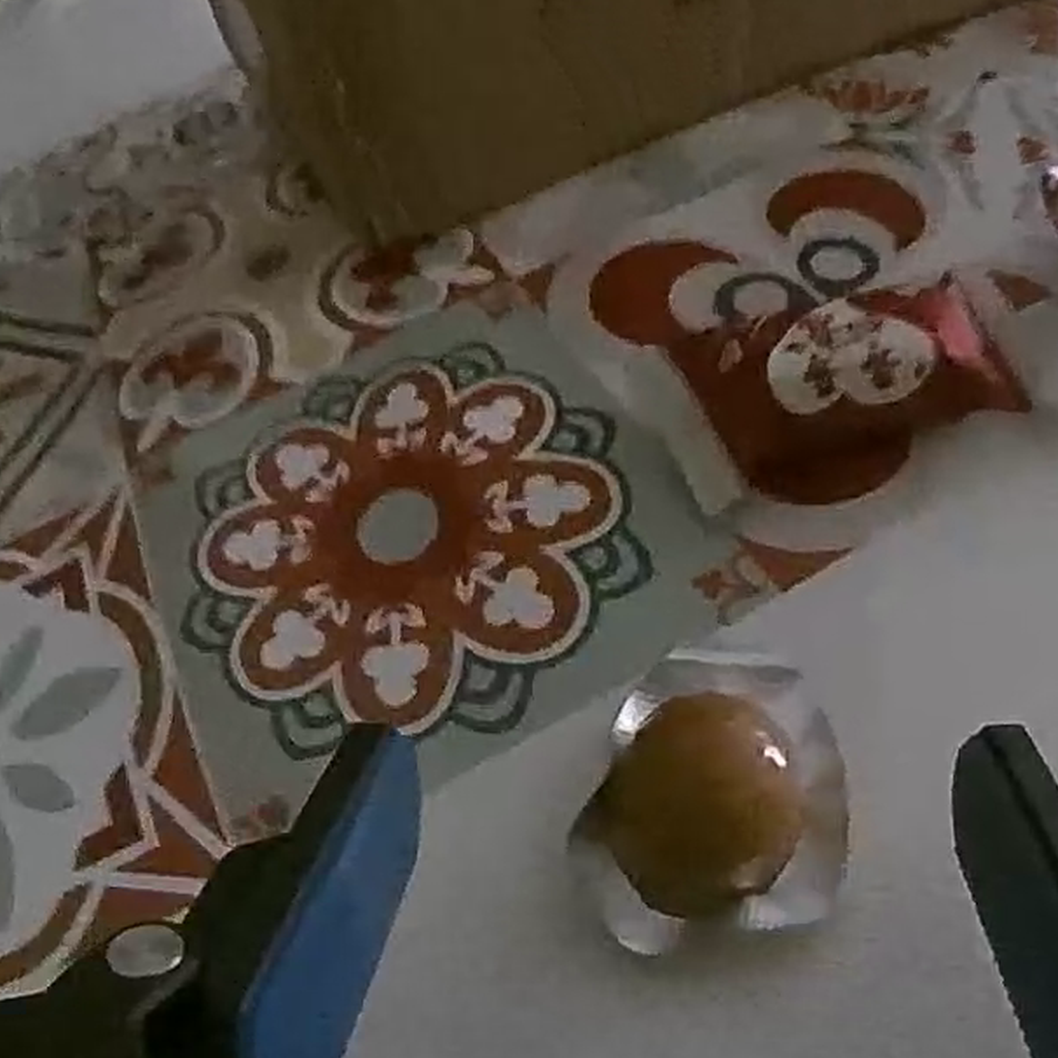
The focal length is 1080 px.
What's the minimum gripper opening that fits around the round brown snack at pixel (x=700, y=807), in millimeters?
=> 25 millimeters
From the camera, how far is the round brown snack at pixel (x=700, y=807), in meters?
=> 0.125 meters
